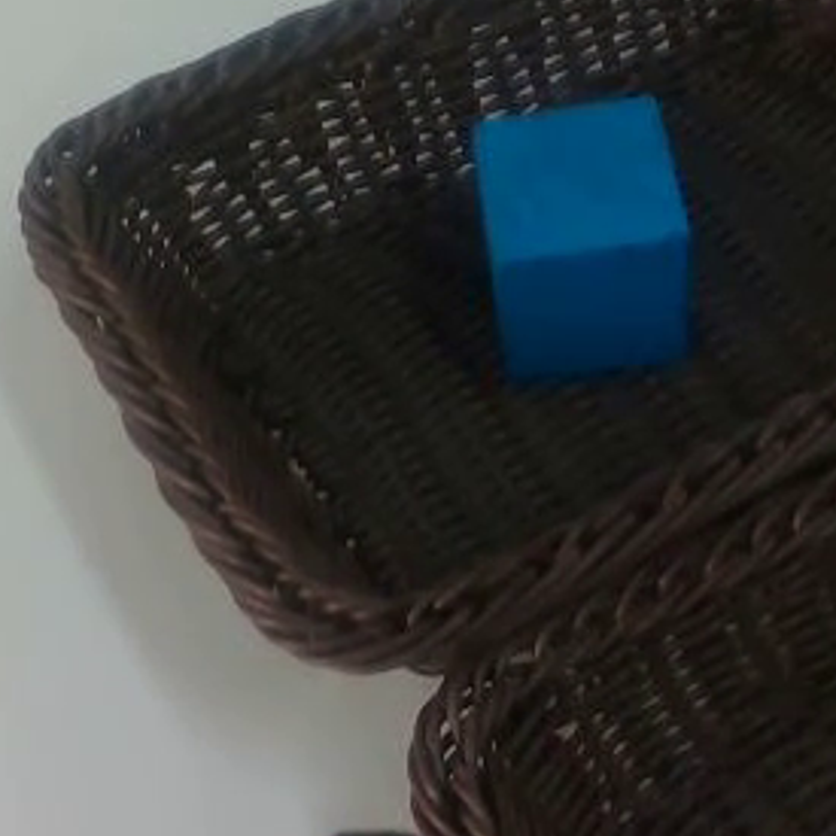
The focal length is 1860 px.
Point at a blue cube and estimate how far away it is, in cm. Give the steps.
Pixel: (588, 232)
Edge pixels: (569, 108), (607, 376)
Size in pixels = sqrt((607 - 569)**2 + (376 - 108)**2) = 271 px
Actual size ~ 7.1 cm
Depth = focal length * actual size / size in pixels = 1860 * 7.1 / 271 = 48.7 cm
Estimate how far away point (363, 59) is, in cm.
51.4
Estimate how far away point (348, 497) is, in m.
0.485
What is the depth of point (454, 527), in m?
0.477
